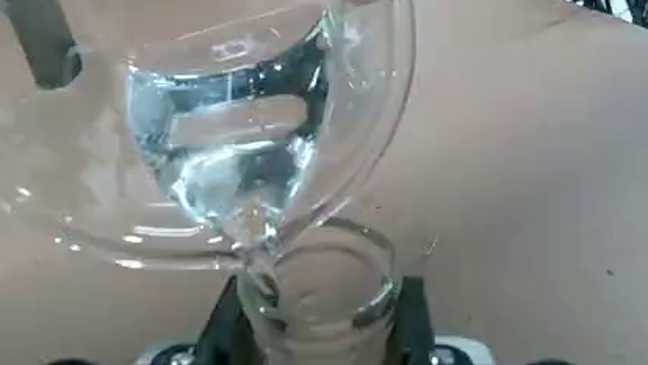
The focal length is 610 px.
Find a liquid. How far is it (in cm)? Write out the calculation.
Position in the image: (226, 101)
Endpoints: (228, 24), (228, 235)
Apparent span = 235 − 24 = 211 px
Physical span ≈ 6.6 cm
Distance = focal length × physical span / apparent span = 610 × 6.6 / 211 = 19.1 cm
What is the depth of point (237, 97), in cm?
18.9
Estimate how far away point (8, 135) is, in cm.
18.7
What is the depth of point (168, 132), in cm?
19.0
